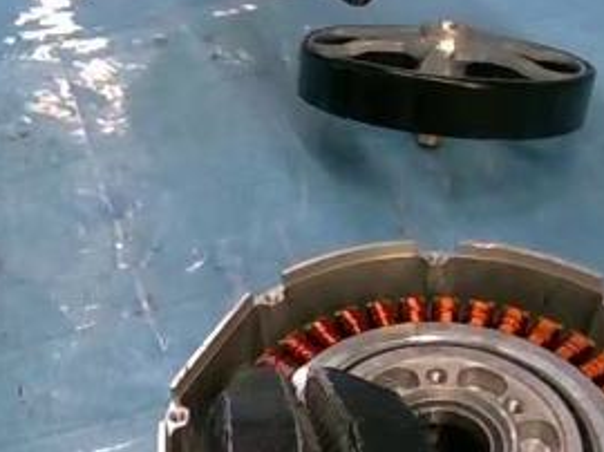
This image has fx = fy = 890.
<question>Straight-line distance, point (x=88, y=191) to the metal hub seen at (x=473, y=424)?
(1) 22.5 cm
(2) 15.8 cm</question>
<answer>2</answer>
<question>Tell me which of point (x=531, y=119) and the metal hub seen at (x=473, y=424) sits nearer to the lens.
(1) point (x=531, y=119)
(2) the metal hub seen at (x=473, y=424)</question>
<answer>2</answer>
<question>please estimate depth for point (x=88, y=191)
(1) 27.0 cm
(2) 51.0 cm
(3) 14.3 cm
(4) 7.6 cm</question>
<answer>1</answer>
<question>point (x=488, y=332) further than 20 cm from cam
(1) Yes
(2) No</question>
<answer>2</answer>
